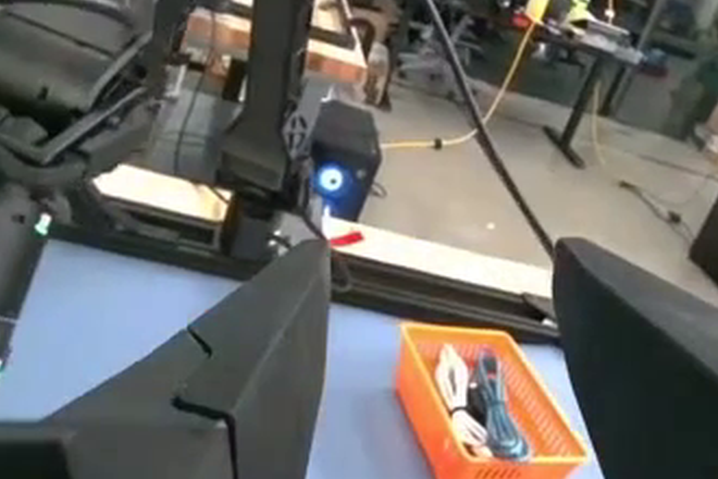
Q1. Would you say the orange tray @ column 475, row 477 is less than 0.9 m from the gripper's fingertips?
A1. yes

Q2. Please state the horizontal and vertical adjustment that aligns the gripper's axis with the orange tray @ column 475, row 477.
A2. 0.048 m to the right; 0.333 m down

